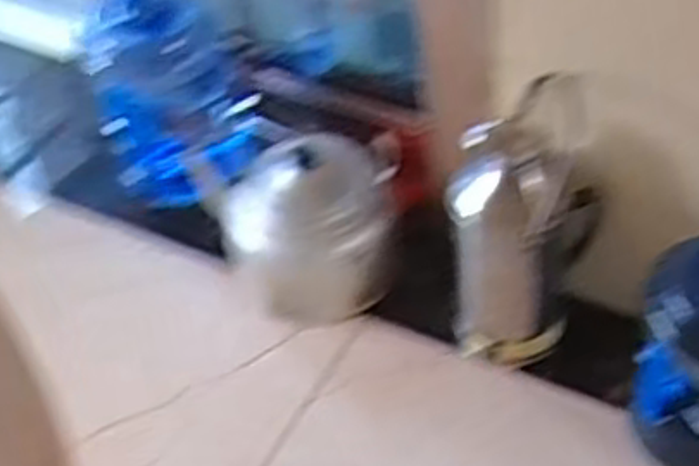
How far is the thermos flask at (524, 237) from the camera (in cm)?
144.6
